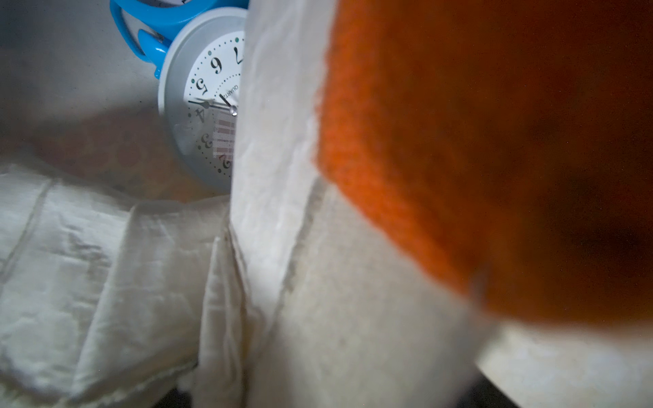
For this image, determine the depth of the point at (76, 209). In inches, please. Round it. 4 inches
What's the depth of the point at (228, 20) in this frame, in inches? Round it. 6 inches
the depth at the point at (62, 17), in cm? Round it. 22 centimeters
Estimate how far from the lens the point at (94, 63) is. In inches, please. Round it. 9 inches
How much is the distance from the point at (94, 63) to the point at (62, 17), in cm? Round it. 5 centimeters
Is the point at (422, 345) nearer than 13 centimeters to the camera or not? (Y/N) Y
